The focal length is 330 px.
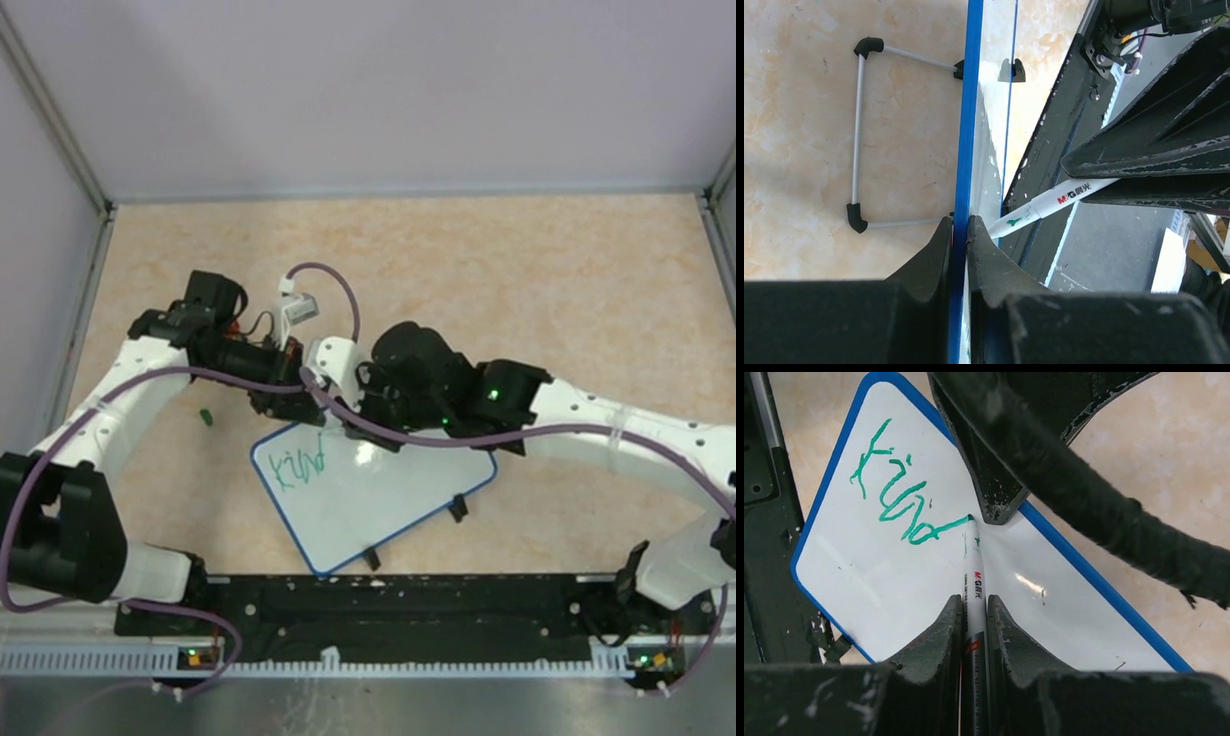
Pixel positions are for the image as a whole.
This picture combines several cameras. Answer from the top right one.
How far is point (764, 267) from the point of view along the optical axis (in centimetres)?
21.9

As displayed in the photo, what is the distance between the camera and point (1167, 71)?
5.57 inches

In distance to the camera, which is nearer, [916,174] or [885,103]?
[885,103]

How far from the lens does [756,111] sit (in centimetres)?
21.0

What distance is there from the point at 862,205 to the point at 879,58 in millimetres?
124

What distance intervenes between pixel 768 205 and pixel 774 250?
3.3cm

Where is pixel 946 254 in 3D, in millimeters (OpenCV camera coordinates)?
(-12, 22, 98)

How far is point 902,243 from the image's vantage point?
293 mm

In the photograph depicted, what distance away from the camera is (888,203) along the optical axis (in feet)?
0.924

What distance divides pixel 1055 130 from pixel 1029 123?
0.051m

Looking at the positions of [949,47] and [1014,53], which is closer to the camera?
[949,47]

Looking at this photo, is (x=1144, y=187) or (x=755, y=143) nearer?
(x=1144, y=187)

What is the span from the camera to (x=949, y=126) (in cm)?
32.2

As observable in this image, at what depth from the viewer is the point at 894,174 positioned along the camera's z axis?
0.284 m

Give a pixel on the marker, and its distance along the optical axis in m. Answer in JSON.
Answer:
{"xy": [1059, 198], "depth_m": 0.149}

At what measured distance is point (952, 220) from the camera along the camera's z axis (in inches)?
5.50

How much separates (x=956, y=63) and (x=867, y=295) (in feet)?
1.041

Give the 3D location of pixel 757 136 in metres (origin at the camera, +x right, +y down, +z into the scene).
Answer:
(-0.157, -0.031, 0.212)
